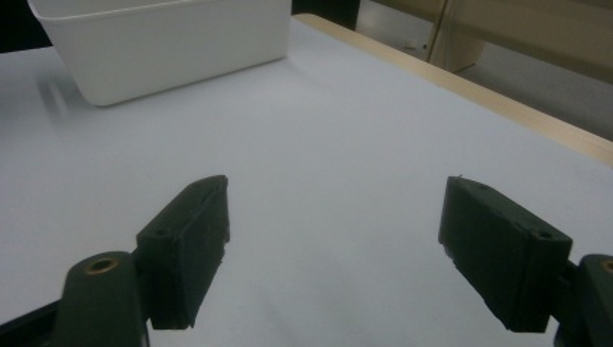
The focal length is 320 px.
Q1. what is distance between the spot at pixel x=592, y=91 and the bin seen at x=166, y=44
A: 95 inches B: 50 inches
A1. A

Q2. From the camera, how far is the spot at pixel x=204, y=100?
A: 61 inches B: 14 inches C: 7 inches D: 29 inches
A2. B

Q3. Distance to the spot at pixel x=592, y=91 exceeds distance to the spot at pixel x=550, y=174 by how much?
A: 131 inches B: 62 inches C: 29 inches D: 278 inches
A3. B

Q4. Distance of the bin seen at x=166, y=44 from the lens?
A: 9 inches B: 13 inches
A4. B

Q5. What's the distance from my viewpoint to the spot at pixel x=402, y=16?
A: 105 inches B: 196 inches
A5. A

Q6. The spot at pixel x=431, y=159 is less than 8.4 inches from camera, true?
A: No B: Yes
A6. A

